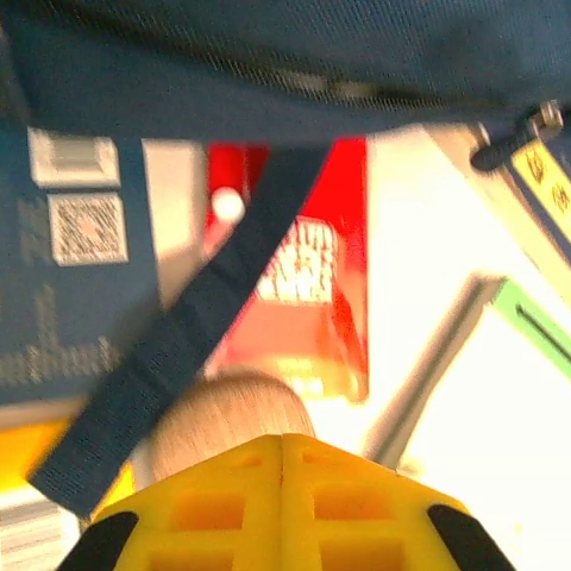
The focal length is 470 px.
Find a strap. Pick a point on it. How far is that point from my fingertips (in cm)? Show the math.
Where the fingertips would meet: pixel (283, 458), depth: about 9.4 cm
Strap: pixel (192, 345), depth: about 17.5 cm
Forward = object depth - fingertip depth = 17.5 - 9.4 = 8.1 cm
Right of the fingertips: about -3.3 cm
Down from the fingertips: about -1.2 cm
Distance = sqrt(forward^2 + right^2 + down^2) = sqrt(8.1^2 + (-3.3)^2 + (-1.2)^2) = 8.8 cm
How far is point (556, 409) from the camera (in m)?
0.247
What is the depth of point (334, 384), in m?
0.203
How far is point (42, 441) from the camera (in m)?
0.156
